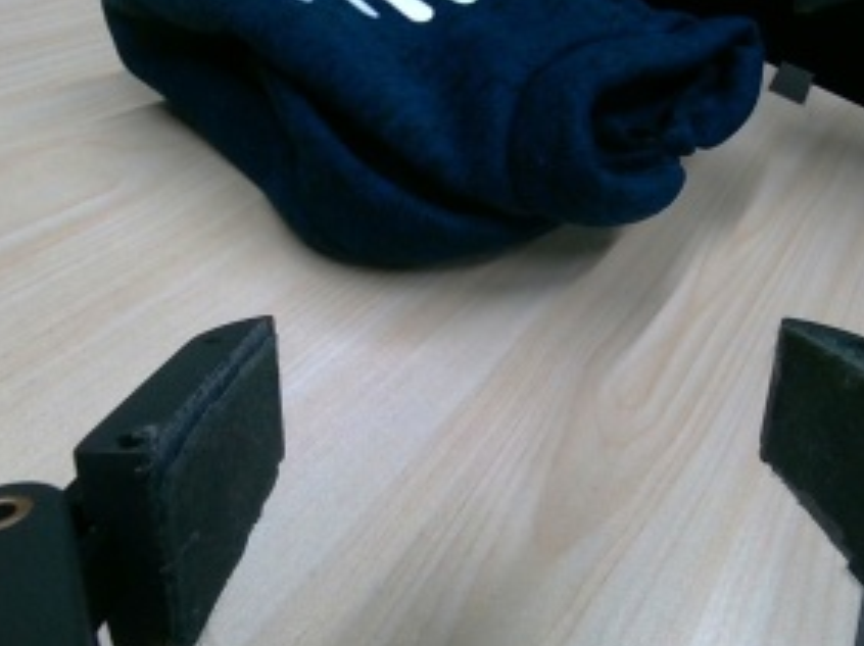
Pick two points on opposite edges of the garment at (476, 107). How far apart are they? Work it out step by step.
Actual span ≈ 20.2 cm
Endpoints: (176, 107), (752, 107)
Span in pixels = 752 - 176 = 576 px
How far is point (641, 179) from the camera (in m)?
0.195
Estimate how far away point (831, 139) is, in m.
0.334
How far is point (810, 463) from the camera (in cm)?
8.6
